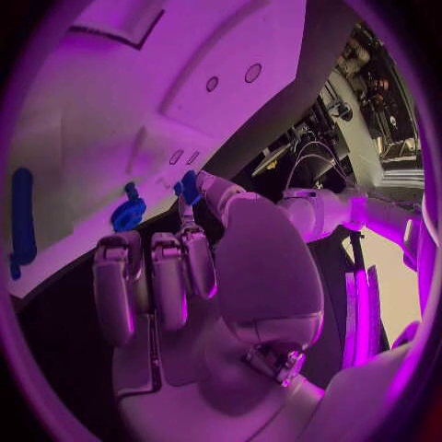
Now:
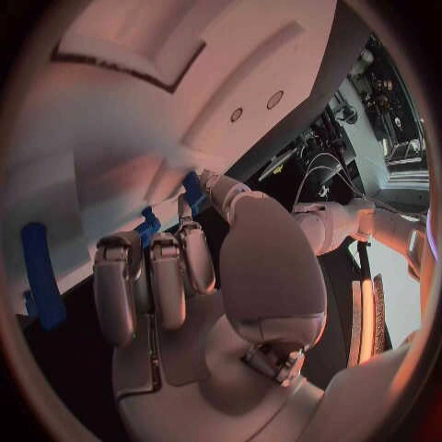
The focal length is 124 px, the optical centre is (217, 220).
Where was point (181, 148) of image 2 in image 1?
[160, 118]
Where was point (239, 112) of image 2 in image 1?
[215, 82]
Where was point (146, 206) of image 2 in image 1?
[129, 181]
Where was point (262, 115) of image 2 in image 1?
[242, 89]
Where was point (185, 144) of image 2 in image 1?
[162, 112]
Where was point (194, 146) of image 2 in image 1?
[171, 115]
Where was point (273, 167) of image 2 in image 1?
[266, 162]
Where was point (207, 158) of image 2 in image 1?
[188, 133]
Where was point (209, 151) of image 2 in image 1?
[189, 124]
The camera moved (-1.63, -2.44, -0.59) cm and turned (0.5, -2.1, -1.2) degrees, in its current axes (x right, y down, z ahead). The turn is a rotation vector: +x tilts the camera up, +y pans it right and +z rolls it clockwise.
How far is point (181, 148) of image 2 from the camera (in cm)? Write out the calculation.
Same point in image 1: (160, 118)
Lens distortion: too large to triangulate
Depth by eye ≈ 9.7 cm
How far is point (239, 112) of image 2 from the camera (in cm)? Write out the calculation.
Same point in image 1: (215, 82)
Lens distortion: too large to triangulate
Depth by eye ≈ 9.4 cm
